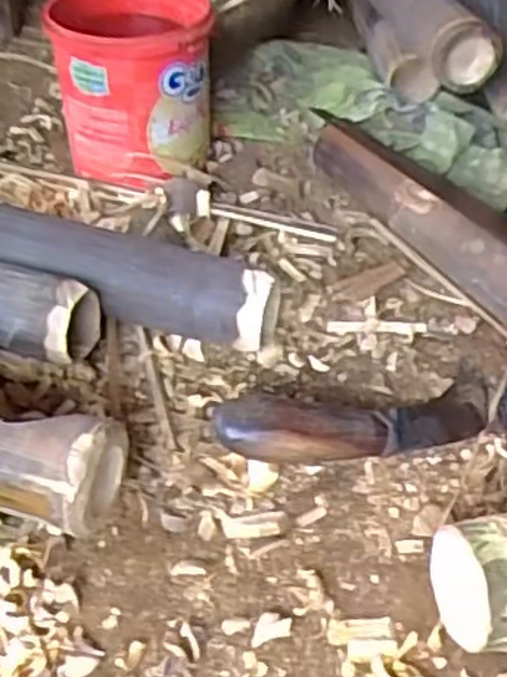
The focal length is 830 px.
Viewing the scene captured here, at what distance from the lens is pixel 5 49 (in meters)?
0.942

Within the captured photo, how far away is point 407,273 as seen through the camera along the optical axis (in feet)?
2.369

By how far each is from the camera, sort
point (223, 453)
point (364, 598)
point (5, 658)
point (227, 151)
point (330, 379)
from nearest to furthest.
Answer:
1. point (5, 658)
2. point (364, 598)
3. point (223, 453)
4. point (330, 379)
5. point (227, 151)

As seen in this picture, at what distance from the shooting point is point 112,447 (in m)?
0.487

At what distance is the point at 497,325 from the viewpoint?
0.681m

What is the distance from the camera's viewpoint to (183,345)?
2.066 feet

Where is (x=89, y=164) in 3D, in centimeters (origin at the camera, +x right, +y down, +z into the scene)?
(-14.5, -15.4, 73.8)

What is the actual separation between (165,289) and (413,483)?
0.218 m

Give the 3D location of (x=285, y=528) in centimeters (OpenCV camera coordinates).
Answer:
(2.0, 12.1, 52.6)

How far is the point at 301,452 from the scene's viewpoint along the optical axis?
1.785ft

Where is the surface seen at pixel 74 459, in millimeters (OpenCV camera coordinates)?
(-98, 66, 456)

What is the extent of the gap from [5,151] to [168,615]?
1.637 feet

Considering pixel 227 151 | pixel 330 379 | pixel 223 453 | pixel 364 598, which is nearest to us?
pixel 364 598

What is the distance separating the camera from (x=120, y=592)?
1.614 ft

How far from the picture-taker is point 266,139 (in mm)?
830

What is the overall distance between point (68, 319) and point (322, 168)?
1.139 ft

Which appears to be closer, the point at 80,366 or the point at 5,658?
the point at 5,658

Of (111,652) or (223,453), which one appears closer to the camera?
(111,652)

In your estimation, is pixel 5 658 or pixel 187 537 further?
pixel 187 537

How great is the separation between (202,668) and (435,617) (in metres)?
0.144

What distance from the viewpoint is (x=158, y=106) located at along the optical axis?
2.279 feet

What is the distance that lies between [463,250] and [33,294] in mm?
349

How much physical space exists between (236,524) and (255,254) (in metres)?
0.266
